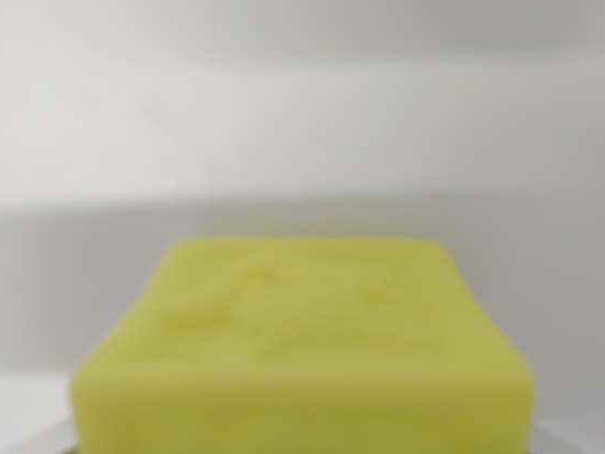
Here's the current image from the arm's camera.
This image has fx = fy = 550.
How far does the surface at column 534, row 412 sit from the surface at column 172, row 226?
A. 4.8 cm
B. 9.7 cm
B

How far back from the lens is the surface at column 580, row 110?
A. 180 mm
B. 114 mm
B

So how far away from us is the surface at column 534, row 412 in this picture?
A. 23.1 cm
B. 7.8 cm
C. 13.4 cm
C

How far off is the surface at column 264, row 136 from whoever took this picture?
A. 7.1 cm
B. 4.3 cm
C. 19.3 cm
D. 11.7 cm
D

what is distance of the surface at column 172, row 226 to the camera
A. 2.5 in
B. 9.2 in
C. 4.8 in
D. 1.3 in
C

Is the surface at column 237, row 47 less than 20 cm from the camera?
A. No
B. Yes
B

